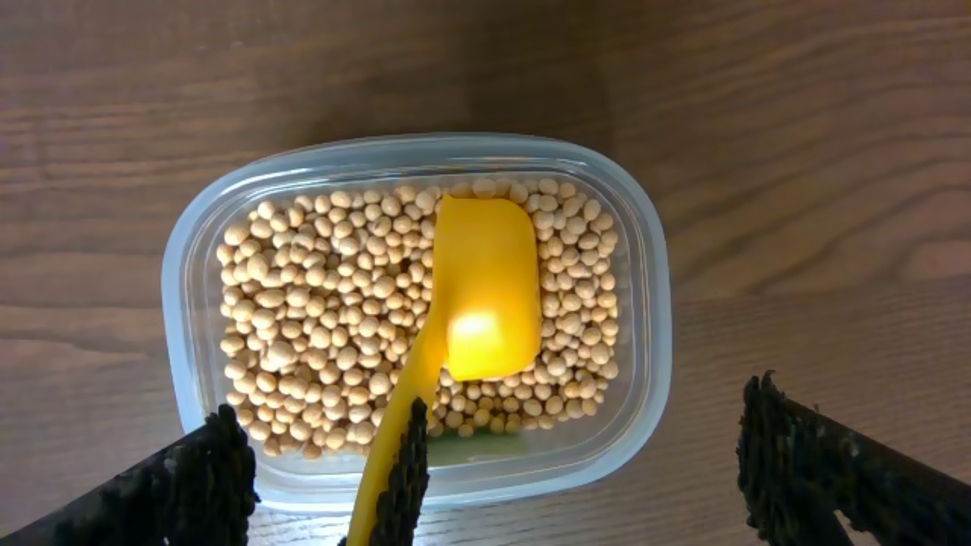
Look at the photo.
Is the bowl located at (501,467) less than 5 cm from the gripper's fingertips? no
What's the fingertip-to-target distance if the target is the yellow scoop, in cm? Roughly is fine. 6 cm
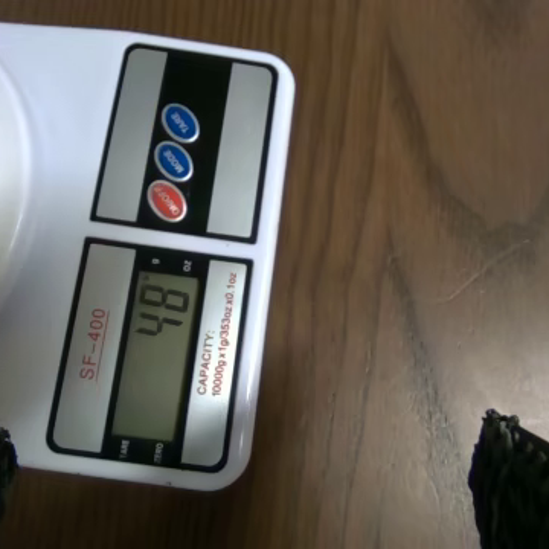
Is the display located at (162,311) less than 4 cm from the gripper's fingertips? no
What's the fingertip-to-target distance if the target is the white scale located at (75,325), in cm? Roughly is fine. 8 cm
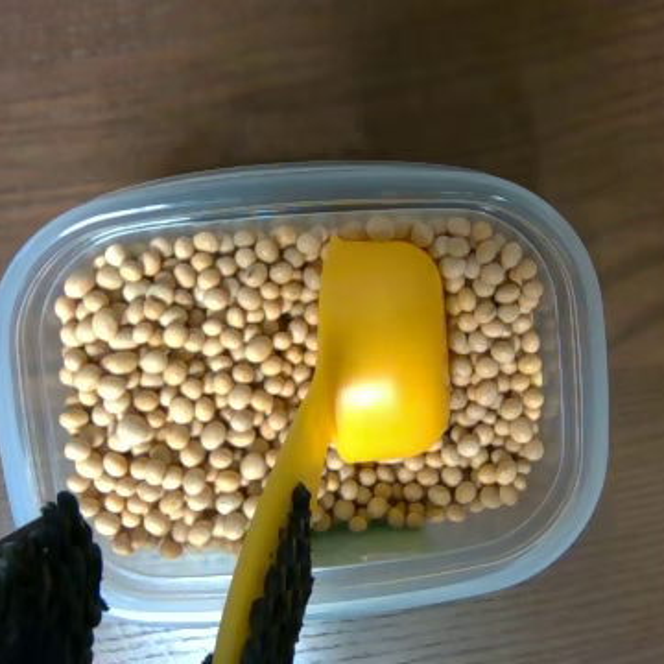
Is the yellow scoop less than 14 cm from the gripper's fingertips? yes
What's the fingertip-to-target distance if the target is the bowl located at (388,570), in cm? Roughly is fine. 8 cm
